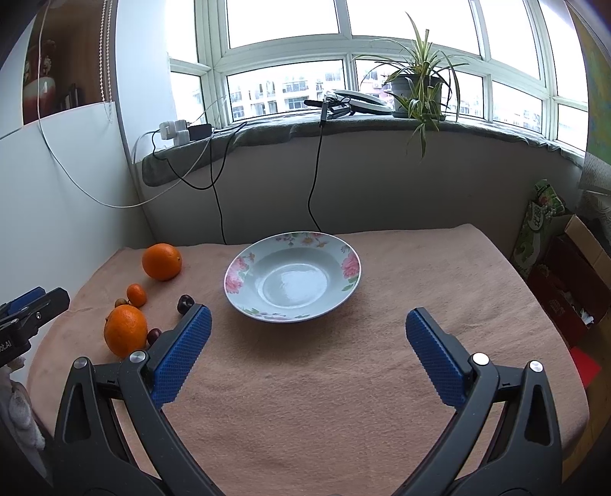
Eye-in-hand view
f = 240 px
Compared with the peach cloth at pixel <325, 382>, is the empty plate at pixel <244, 267> farther from the camera?
Yes.
Is the distance from the camera to the point at <206, 227> smaller than the distance from the camera to the point at <481, 112>?
Yes.
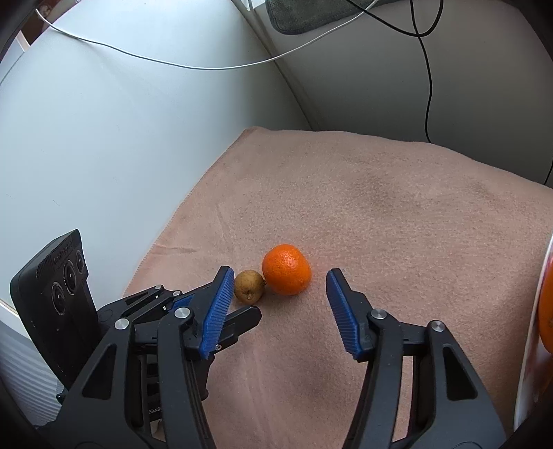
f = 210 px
Compared with the point at <416, 208>, is the smooth pale wall at pixel <121, 121> farther from the camera?
Yes.
Is the distance from the camera to the point at <384, 104> smaller than the distance from the camera to the point at <174, 93>?
No.
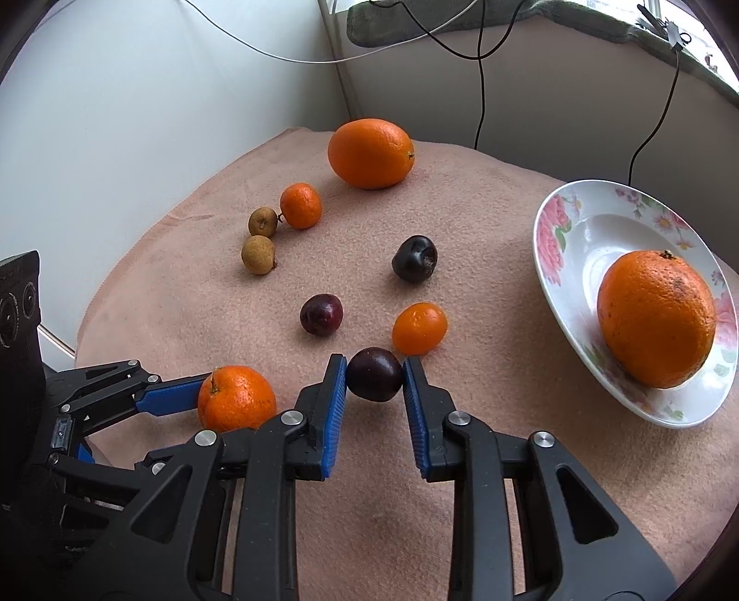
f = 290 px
Compared with the plate at pixel <568, 222>, is the point at <348, 128> farther from the camera?
Yes.
Is the distance from the camera to the point at <454, 213> smaller than the distance from the camera to the cherry at pixel <374, 374>?
No.
